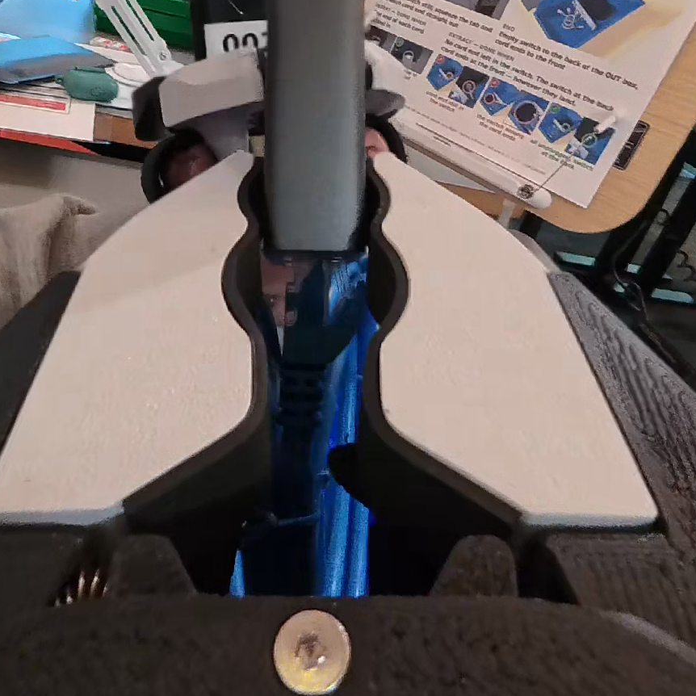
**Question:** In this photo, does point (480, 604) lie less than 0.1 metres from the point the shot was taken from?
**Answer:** Yes

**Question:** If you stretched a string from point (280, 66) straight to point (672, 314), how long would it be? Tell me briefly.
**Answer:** Straight line: 2.798 metres.

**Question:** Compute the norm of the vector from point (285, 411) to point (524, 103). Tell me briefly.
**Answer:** Roughly 0.477 metres in a straight line.

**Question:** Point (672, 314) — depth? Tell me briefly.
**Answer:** 2.602 metres.

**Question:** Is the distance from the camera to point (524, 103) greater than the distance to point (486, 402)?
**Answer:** Yes

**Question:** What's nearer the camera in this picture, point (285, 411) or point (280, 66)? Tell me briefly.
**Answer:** Going with point (280, 66).

